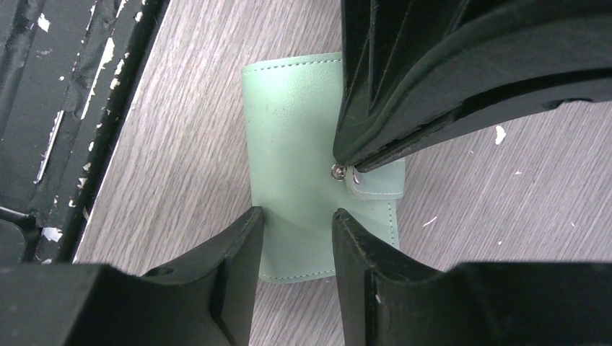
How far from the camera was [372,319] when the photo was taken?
0.073 meters

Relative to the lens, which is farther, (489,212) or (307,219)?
(489,212)

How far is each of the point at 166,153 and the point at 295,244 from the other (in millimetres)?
80

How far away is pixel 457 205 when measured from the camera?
0.609 ft

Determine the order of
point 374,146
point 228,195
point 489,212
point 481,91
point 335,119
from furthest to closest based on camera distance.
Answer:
1. point 489,212
2. point 228,195
3. point 335,119
4. point 374,146
5. point 481,91

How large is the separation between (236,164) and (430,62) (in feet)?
0.397

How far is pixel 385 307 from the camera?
6.1cm

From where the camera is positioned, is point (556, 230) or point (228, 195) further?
point (556, 230)

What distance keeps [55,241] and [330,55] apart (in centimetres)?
16.8

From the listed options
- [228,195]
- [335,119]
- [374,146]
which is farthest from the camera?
[228,195]

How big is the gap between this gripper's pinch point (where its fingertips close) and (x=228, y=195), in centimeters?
4.1

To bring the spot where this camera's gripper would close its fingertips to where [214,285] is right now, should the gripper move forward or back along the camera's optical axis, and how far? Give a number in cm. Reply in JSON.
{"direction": "back", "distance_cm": 7.7}

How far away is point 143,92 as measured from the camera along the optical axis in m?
0.153

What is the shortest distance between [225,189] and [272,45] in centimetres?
7.9

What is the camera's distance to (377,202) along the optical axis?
151 mm

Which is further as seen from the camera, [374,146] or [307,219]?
[307,219]

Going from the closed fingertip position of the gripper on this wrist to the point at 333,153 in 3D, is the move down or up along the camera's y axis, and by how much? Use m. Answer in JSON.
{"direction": "up", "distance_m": 0.028}

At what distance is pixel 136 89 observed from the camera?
0.156 meters

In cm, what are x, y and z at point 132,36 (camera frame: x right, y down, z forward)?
(-8.1, -6.8, 14.8)

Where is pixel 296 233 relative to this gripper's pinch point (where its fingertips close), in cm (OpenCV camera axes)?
(0.0, 0.9, 0.1)

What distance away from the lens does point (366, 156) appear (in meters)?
0.120

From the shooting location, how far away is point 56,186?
0.509ft

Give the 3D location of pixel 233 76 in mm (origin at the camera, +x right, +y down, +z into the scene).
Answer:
(-35, -51, 157)

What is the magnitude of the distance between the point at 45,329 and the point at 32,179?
16.4 centimetres

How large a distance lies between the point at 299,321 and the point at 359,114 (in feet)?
0.432

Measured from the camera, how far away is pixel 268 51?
0.516ft

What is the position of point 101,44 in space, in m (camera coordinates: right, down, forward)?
(-0.096, -0.063, 0.147)
